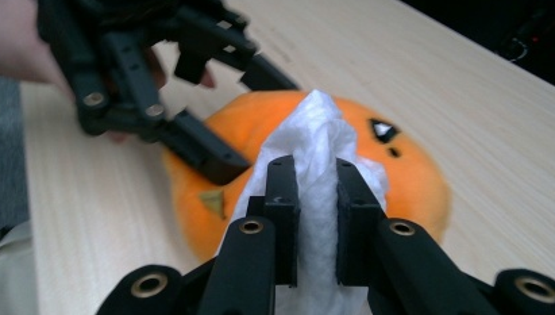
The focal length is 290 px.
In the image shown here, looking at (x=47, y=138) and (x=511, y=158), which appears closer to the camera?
(x=47, y=138)

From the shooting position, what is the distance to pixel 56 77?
0.469ft

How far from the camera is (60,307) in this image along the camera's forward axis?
0.499ft

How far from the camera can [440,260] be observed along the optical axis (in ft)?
0.183

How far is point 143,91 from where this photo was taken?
0.414 ft

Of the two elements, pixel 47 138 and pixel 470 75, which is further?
pixel 470 75

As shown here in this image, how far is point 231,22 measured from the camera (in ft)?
0.593

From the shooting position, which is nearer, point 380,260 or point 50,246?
point 380,260

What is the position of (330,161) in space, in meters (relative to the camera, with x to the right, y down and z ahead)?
(0.016, 0.001, 0.087)

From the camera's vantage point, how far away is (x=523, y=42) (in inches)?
59.42

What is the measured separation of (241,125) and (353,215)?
0.095 m

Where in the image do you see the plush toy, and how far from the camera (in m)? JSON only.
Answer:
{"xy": [413, 179], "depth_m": 0.100}

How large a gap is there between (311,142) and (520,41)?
1983mm

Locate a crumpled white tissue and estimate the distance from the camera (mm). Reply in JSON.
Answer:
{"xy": [318, 146], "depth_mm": 89}

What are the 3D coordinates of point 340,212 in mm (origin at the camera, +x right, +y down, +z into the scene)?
(17, 15, 77)

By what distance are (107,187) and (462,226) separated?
26.2cm

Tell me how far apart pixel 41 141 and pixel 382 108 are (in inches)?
12.13

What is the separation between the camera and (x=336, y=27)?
0.441m

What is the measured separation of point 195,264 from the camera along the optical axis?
17.6cm
